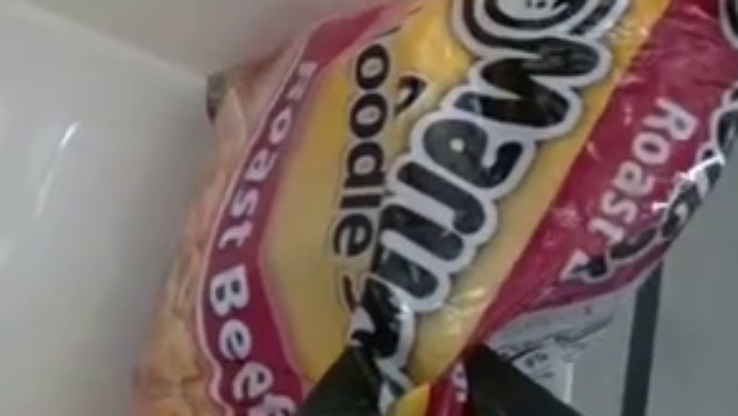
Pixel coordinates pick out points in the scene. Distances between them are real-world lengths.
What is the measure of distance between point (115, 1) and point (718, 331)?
1746mm

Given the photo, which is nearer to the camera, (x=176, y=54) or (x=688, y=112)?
(x=688, y=112)

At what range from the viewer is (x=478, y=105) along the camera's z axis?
10.4cm

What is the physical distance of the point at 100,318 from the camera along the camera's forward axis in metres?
0.174

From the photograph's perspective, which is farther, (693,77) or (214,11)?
(214,11)

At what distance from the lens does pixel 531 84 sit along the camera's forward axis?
104 millimetres

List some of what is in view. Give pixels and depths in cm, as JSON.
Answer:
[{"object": "red-and-yellow noodle packet", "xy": [513, 100], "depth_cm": 10.4}]

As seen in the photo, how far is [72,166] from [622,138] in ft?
0.393

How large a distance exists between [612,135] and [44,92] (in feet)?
0.405

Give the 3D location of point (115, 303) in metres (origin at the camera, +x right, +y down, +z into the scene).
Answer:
(-0.056, 0.021, 0.176)

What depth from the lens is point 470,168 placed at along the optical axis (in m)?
0.100

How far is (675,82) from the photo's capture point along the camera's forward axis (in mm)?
103

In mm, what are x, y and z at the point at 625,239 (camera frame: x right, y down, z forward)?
(29, 4, 98)

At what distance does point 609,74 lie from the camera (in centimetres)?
10.3

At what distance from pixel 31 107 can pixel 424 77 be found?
101 millimetres

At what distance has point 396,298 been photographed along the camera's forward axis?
0.094m

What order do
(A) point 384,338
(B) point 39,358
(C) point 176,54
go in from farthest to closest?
(C) point 176,54, (B) point 39,358, (A) point 384,338

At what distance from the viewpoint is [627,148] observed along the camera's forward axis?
0.100m
